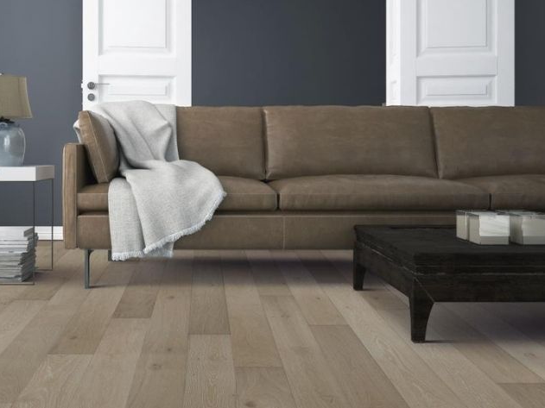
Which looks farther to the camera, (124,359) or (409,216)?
(409,216)

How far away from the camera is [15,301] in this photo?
2927 millimetres

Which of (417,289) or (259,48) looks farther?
(259,48)

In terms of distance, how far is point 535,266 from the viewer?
237cm

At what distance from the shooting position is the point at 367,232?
298 centimetres

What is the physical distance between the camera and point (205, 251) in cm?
458

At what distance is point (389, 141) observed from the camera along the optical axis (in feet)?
13.1

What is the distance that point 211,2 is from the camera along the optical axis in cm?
652

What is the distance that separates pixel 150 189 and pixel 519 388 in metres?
1.90

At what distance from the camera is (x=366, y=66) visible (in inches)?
260

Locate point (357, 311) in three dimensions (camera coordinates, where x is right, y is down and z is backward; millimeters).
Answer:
(310, 396, -2770)

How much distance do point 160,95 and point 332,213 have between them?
2.02 meters

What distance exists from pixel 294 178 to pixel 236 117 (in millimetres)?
532

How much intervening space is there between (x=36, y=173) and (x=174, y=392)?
1.90 m

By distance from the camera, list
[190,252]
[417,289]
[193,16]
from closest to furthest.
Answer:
[417,289]
[190,252]
[193,16]

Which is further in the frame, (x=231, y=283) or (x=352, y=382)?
(x=231, y=283)

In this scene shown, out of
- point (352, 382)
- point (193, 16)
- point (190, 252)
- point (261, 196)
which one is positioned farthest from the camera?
point (193, 16)

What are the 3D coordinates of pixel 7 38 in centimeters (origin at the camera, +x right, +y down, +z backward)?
(-181, -113, -512)

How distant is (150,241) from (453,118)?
1.85 metres

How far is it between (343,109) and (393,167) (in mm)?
435

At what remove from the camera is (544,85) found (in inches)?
220

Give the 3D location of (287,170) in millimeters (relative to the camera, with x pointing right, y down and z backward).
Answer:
(76, -175, -3908)

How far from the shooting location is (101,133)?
11.2ft
